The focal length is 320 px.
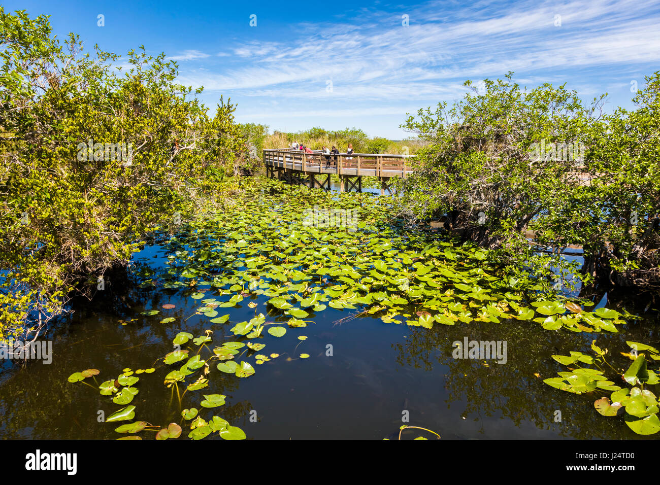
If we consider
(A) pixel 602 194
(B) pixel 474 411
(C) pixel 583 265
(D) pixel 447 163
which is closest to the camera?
(B) pixel 474 411

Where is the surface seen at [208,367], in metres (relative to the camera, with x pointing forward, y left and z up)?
(4.22, 1.61, -1.65)

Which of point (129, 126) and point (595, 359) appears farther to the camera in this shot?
point (129, 126)

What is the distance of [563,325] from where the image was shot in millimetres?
5141

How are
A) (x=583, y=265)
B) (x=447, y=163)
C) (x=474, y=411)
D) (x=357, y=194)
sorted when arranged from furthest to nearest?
1. (x=357, y=194)
2. (x=447, y=163)
3. (x=583, y=265)
4. (x=474, y=411)

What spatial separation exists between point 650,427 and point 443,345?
2.22 meters

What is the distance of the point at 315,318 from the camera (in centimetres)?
556

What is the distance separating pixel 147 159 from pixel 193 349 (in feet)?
10.9

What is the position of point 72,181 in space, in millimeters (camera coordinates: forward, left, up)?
(4945, 3982, 947)

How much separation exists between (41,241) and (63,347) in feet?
5.17

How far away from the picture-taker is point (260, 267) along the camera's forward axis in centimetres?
739

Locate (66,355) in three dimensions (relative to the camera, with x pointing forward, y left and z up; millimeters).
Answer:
(4441, 3668, -1571)

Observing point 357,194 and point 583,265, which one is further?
point 357,194

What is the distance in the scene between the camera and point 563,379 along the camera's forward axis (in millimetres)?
3873

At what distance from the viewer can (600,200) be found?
561 cm

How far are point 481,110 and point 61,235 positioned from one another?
9154 millimetres

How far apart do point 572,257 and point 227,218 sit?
35.6 ft

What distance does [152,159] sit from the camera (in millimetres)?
5508

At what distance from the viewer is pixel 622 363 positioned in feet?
13.9

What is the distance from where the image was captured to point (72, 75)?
17.6 feet

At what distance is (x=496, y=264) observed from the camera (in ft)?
24.6

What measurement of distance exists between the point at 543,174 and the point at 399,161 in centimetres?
1009

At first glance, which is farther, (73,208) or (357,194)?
(357,194)
